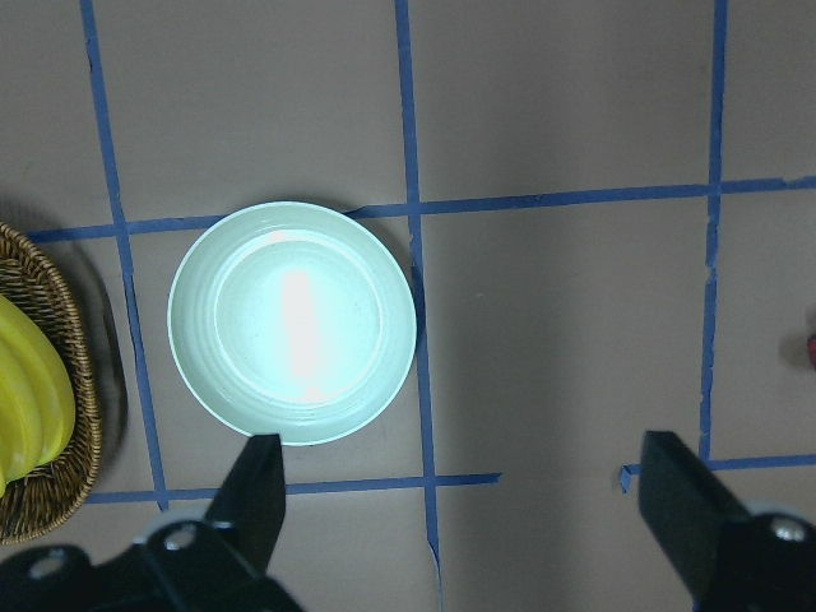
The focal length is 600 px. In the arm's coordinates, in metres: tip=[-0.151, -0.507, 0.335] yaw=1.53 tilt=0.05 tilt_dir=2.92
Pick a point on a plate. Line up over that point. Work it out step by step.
Plate: at (293, 318)
Going straight down, the gripper lands at: (438, 285)
Error right in the image ≈ -0.119 m
Error up in the image ≈ -0.025 m
Image right, in the arm's axes = (cos(yaw), sin(yaw)) = (cos(1.53), sin(1.53)) = (0.041, 0.999)
Image up, in the arm's axes = (-sin(yaw), cos(yaw)) = (-0.999, 0.041)
Move = error right · image right + error up · image up = -0.119 · (0.041, 0.999) + (-0.025) · (-0.999, 0.041) = (0.020, -0.120) m
New position = tip + move = (-0.151, -0.507) + (0.020, -0.120) = (-0.131, -0.627) m
Length of the move = √(0.020² + (-0.120)²) = 0.122 m
Lined up already (within 0.02 m)? 0.122 ≥ 0.02, so no
